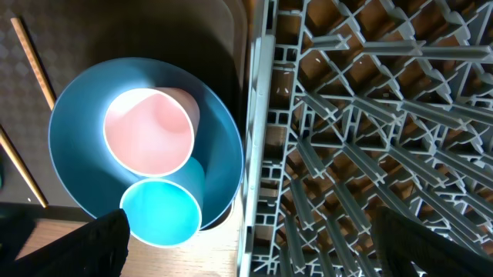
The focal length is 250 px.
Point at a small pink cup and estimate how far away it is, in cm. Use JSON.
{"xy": [152, 115], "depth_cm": 27.2}
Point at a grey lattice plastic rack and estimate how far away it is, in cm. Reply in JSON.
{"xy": [370, 114], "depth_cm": 26.0}
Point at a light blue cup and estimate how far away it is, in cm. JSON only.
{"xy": [162, 201], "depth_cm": 28.1}
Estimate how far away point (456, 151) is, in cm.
28.3
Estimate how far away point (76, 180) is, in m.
0.276
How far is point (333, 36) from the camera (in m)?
0.245
